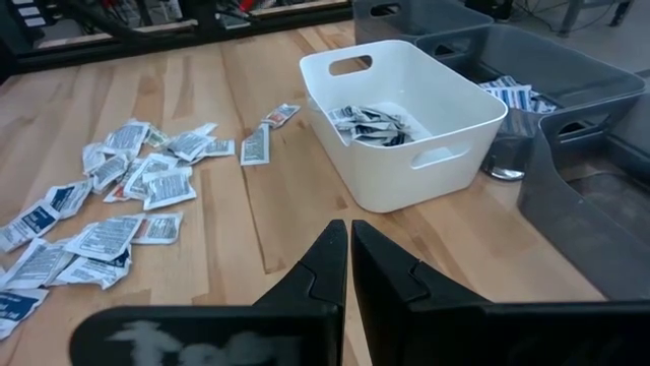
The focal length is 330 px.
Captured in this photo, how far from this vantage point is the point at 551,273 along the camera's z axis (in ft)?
0.813

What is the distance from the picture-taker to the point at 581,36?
261.3 centimetres

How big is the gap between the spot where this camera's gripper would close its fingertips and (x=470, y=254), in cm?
19.4

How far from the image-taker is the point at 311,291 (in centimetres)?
6.3

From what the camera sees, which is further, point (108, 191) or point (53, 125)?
point (53, 125)

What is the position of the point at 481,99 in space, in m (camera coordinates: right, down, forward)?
(0.142, -0.075, 0.295)

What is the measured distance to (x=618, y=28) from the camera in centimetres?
267.8

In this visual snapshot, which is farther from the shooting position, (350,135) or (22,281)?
(350,135)

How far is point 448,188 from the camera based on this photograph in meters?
0.305

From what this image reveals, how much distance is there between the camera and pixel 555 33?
2679 millimetres

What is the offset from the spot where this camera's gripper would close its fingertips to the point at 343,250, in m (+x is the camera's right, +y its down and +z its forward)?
(-0.005, -0.002, -0.026)

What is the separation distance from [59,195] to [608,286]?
0.484 metres

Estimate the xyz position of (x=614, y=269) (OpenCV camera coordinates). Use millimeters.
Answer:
(195, 58, 219)

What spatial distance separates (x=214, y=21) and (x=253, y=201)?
1.628ft

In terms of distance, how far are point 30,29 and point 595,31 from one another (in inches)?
140.57

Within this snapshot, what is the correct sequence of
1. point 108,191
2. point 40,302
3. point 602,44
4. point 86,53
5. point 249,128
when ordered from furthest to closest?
point 602,44
point 86,53
point 249,128
point 108,191
point 40,302

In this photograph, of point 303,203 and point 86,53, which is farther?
point 86,53

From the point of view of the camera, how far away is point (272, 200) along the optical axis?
1.064ft

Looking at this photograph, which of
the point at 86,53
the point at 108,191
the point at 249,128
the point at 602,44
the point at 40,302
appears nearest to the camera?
the point at 40,302

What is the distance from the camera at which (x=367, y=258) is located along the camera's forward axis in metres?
0.085

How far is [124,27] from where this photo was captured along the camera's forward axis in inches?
24.62

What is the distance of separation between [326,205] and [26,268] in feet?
0.844

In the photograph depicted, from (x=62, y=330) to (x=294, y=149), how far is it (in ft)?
0.842

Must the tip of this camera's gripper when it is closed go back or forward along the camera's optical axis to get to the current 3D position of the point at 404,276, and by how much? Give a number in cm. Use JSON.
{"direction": "back", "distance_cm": 3.9}

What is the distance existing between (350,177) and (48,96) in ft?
1.753

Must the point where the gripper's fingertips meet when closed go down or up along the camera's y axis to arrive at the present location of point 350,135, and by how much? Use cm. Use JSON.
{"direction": "up", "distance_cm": 7.1}

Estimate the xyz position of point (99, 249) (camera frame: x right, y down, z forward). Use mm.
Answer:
(-189, 56, 278)
